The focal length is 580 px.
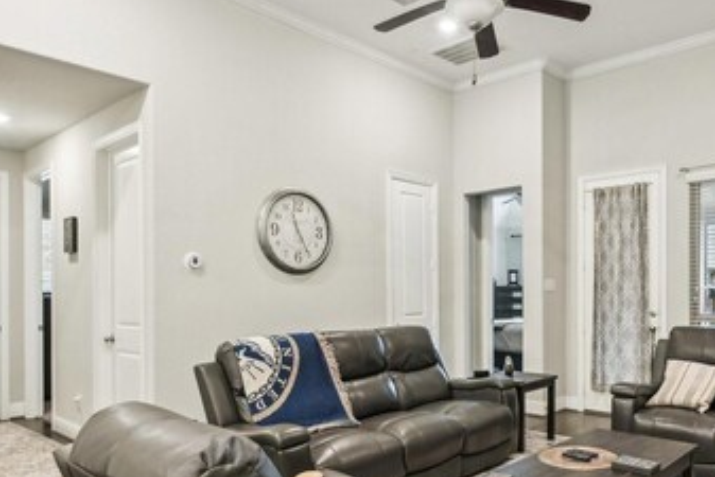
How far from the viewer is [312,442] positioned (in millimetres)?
3226

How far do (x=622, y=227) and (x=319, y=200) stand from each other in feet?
9.47

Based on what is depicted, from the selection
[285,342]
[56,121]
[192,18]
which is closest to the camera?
[285,342]

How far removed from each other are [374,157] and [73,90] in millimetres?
2379

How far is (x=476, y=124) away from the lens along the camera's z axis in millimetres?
6324

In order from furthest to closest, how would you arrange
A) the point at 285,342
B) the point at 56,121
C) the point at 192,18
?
the point at 56,121 → the point at 192,18 → the point at 285,342

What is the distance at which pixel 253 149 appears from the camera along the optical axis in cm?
486

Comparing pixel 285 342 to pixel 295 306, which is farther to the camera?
pixel 295 306

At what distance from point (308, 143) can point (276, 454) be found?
2.98 m

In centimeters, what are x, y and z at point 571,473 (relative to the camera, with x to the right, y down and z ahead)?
(97, 107, 244)

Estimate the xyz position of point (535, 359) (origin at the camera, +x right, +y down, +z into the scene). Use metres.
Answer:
(1.79, 1.21, 5.51)

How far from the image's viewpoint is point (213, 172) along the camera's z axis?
4640 millimetres

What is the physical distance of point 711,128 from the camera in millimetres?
4799

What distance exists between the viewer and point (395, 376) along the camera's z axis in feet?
13.8

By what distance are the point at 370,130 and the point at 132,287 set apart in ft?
8.05

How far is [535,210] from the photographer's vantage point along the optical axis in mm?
5649

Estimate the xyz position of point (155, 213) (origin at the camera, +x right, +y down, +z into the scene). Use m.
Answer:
(-1.31, -0.15, 4.36)

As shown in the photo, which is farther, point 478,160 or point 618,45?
point 478,160

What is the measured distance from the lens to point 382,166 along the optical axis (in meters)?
5.77

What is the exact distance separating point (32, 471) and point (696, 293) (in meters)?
5.41

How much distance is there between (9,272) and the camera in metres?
6.63

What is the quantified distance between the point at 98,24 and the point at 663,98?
458 centimetres
